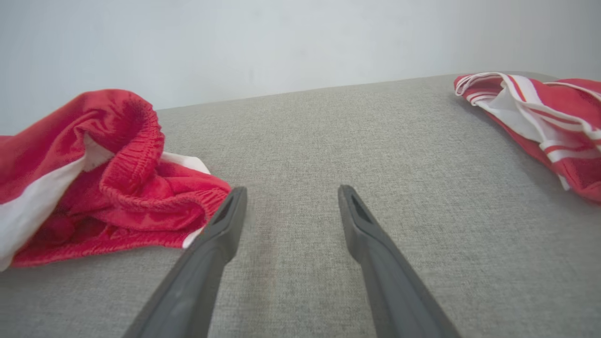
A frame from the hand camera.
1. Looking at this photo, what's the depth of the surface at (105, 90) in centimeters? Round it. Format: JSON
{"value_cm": 14}
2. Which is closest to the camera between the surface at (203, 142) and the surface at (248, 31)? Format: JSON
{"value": "surface at (203, 142)"}
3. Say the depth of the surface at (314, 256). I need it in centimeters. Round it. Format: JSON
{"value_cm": 13}
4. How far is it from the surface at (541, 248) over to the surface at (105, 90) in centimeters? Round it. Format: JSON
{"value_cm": 27}
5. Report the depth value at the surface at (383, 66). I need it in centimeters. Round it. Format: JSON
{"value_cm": 47}
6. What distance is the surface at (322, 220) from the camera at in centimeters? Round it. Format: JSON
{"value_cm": 15}
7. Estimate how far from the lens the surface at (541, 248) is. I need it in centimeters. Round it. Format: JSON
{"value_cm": 12}
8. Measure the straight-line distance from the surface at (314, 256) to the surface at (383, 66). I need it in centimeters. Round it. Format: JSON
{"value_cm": 47}
